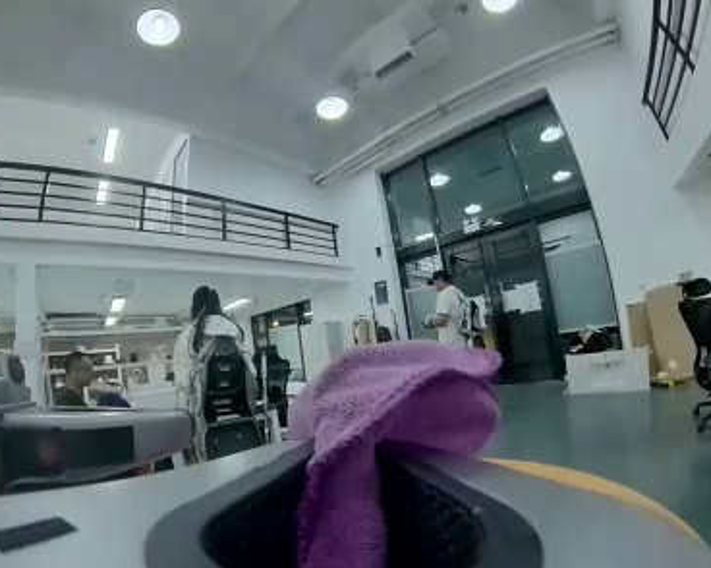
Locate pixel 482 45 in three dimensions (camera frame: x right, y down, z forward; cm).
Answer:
(196.7, -374.4, 366.8)

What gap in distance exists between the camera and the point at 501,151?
13.968 ft

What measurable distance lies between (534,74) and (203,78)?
16.794 feet

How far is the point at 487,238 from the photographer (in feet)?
14.42

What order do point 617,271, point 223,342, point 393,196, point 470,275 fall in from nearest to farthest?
point 223,342 → point 617,271 → point 470,275 → point 393,196

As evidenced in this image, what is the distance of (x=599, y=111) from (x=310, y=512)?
512.8cm

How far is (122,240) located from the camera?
9.917 ft

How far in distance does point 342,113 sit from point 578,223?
399.0 cm

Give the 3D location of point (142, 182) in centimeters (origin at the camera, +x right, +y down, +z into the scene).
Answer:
(-310.4, -151.7, 360.0)

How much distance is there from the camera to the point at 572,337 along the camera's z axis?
11.228ft

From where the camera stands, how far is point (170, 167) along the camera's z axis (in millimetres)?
4723

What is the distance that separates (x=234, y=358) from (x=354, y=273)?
4362 millimetres

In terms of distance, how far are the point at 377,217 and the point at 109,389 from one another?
194.89 inches

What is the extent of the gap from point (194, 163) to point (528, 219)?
5322 millimetres

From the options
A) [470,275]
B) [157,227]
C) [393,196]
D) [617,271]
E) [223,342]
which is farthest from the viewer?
[393,196]

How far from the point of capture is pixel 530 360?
12.501 feet

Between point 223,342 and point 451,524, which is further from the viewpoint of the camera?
point 223,342

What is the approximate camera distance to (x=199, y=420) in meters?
1.24

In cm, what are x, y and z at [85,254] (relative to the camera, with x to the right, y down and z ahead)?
(-319.3, -39.5, 272.2)

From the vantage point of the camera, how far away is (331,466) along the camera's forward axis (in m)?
0.08

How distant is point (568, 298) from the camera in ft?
11.64

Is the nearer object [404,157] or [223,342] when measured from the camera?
[223,342]

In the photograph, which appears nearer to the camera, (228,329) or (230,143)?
(228,329)
